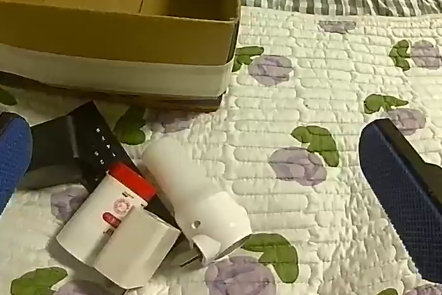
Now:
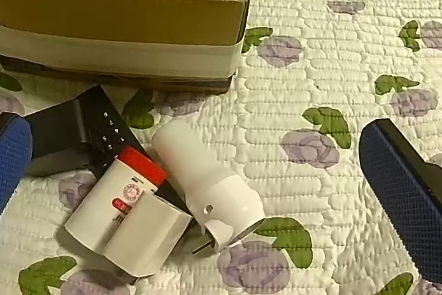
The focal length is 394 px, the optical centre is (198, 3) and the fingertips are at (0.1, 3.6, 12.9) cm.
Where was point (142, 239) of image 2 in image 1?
[131, 252]
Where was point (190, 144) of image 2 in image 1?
[180, 161]
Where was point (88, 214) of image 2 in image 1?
[79, 227]
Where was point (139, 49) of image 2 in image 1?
[131, 67]
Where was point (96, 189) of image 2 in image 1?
[87, 203]
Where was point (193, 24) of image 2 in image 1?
[184, 44]
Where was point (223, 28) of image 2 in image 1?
[214, 49]
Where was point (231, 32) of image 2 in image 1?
[221, 52]
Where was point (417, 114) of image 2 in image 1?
[405, 132]
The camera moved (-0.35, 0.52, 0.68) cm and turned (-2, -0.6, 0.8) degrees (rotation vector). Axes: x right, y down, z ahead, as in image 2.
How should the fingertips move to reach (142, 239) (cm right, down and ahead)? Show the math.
Match in image 1: (131, 252)
Lens distortion: too large to triangulate
Depth ≈ 19.7 cm
Right of the camera ≈ -3.2 cm
Down from the camera ≈ 13.7 cm
Offset = (right, down, depth) - fingertips = (-3.2, 13.7, 19.7) - (0.1, 3.6, 12.9) = (-3.3, 10.1, 6.8) cm
Would closing now pinch that exact spot? no
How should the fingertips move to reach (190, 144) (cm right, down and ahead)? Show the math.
Match in image 1: (180, 161)
Lens distortion: too large to triangulate
Depth ≈ 26.7 cm
Right of the camera ≈ -0.5 cm
Down from the camera ≈ 10.0 cm
Offset = (right, down, depth) - fingertips = (-0.5, 10.0, 26.7) - (0.1, 3.6, 12.9) = (-0.6, 6.4, 13.8) cm
Would closing now pinch that exact spot? no
